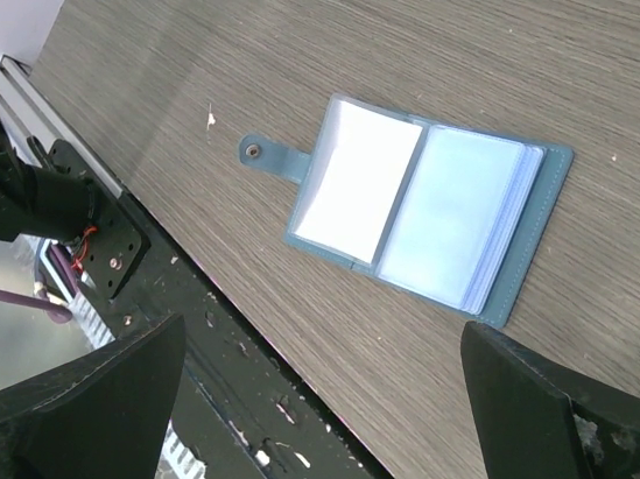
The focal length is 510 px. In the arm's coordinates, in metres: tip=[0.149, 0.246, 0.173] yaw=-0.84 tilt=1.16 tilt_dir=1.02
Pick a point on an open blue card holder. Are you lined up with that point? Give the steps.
Open blue card holder: at (426, 209)
Spot straight below the gripper: (478, 351)
Offset right in the image ≈ -0.020 m
Offset up in the image ≈ 0.081 m
Image right, in the arm's axes = (cos(yaw), sin(yaw)) = (cos(-0.84), sin(-0.84)) = (0.667, -0.745)
Image up, in the arm's axes = (-sin(yaw), cos(yaw)) = (0.745, 0.667)
Move = offset right × image right + offset up × image up = -0.020 × (0.667, -0.745) + 0.081 × (0.745, 0.667) = (0.047, 0.069) m
Goal = tip + move = (0.149, 0.246) + (0.047, 0.069) = (0.196, 0.315) m
Distance to move = √(0.047² + 0.069²) = 0.083 m
Lined up (within 0.02 m)? 0.083 ≥ 0.02, so no
